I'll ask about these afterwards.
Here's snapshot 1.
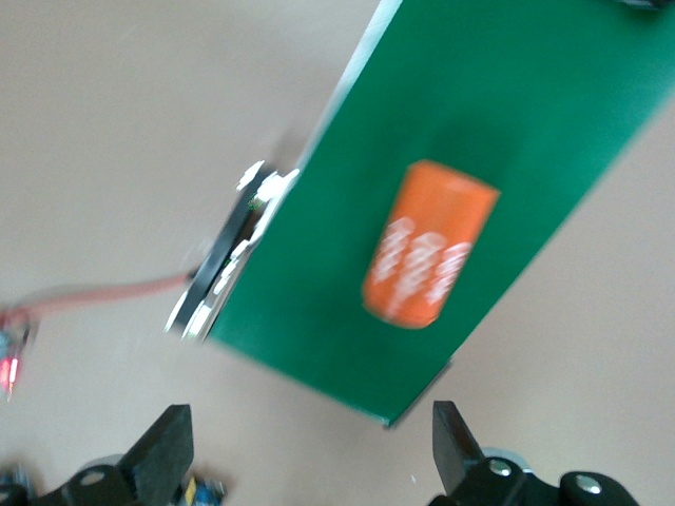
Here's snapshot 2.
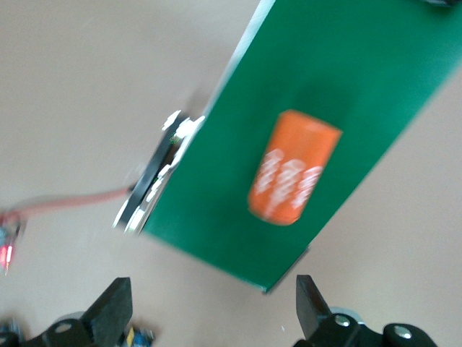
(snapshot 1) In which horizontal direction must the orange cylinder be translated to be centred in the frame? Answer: left
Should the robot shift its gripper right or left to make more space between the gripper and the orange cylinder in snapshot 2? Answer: left
